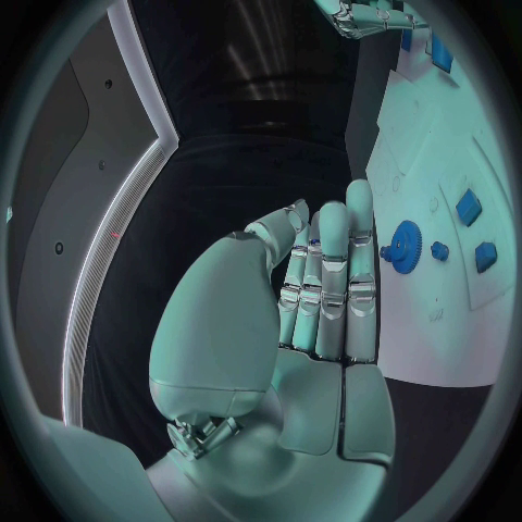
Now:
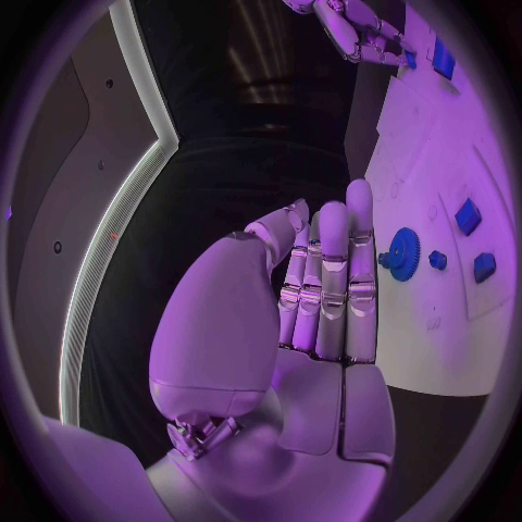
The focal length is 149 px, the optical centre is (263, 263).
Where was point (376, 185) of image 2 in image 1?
[377, 179]
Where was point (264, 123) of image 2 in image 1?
[264, 120]
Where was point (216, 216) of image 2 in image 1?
[217, 214]
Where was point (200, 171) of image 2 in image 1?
[200, 169]
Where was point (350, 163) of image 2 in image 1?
[351, 159]
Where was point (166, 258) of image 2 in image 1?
[167, 256]
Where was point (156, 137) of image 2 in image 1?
[155, 136]
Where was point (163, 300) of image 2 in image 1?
[164, 299]
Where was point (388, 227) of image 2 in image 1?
[390, 221]
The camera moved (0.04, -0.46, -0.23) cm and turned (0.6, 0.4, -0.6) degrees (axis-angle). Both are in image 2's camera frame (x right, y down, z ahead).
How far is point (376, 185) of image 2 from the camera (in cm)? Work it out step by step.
Match in image 1: (377, 179)
Lens distortion: too large to triangulate
Estimated depth ≈ 26.3 cm
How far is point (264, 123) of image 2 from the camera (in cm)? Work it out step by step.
Match in image 1: (264, 120)
Lens distortion: too large to triangulate
Estimated depth ≈ 93.7 cm
